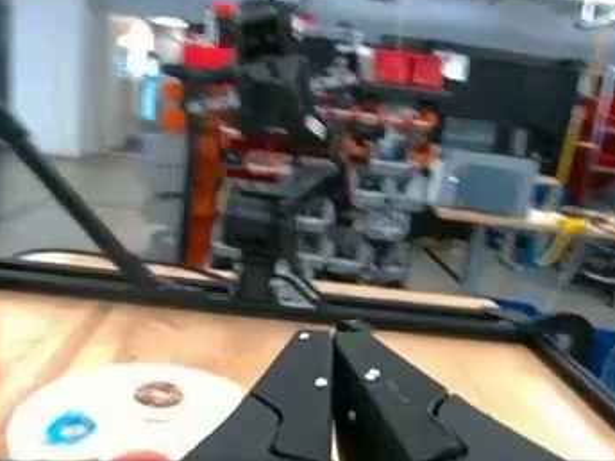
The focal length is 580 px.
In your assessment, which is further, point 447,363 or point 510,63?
point 510,63

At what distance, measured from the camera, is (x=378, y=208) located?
2277 millimetres

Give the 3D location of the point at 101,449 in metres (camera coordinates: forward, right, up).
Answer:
(0.419, -0.154, -0.163)

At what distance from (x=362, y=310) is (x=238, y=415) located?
71.2cm

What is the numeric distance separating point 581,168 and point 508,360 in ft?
12.25

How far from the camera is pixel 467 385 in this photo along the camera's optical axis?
0.62 metres

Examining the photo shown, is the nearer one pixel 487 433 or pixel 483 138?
pixel 487 433

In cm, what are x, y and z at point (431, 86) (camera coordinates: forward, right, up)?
(227.1, 47.3, 55.2)

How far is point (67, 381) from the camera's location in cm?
48.4

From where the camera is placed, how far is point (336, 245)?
7.768ft

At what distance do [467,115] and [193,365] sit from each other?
12.092 feet

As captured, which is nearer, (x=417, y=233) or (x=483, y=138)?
(x=417, y=233)

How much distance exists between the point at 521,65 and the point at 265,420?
433.0cm

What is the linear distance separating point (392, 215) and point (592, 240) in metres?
0.78

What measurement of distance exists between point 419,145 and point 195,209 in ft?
3.35

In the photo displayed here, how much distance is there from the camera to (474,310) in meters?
0.84

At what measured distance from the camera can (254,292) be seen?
74.6 centimetres

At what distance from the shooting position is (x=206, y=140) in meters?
2.54

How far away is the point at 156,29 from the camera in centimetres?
470.4

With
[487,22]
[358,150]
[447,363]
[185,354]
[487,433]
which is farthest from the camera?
[487,22]

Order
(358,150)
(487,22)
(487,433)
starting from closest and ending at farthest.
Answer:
(487,433)
(358,150)
(487,22)

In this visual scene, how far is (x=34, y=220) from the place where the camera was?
3.30 m

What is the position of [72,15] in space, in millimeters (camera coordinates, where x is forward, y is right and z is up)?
(4618, -1914, 1750)
